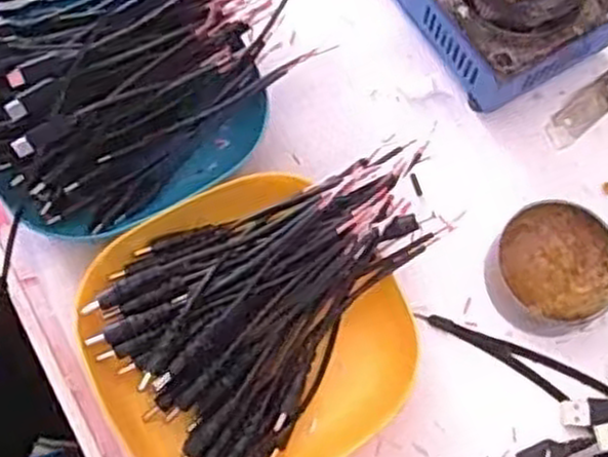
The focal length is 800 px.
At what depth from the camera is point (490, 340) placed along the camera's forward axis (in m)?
0.401

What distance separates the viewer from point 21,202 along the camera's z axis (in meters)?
0.398

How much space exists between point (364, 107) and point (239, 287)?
0.444 ft

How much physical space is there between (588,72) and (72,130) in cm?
28.6

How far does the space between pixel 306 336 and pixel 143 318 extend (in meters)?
0.075

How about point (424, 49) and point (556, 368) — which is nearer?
point (556, 368)

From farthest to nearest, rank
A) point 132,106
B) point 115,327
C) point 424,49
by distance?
point 424,49, point 132,106, point 115,327

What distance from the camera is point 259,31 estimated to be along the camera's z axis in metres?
0.419

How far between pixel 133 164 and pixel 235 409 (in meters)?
0.134

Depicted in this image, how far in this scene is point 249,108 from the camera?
1.380 feet

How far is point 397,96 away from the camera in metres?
0.447

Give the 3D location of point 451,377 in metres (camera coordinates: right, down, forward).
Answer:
(0.073, 0.073, 0.393)

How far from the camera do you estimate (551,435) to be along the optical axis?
381 mm

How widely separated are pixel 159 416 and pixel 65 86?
166 millimetres

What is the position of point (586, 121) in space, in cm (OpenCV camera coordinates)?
(16.0, -6.0, 44.5)

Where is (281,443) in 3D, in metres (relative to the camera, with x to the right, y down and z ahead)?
(-0.010, 0.099, 0.373)

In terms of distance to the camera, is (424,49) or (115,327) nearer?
(115,327)

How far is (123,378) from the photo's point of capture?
371mm

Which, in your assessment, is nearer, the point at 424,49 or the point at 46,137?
the point at 46,137

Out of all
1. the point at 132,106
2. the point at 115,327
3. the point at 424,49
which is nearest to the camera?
the point at 115,327

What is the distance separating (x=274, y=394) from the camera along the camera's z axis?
370 mm

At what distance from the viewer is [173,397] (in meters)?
0.369

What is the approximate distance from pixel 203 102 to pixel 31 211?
0.326ft
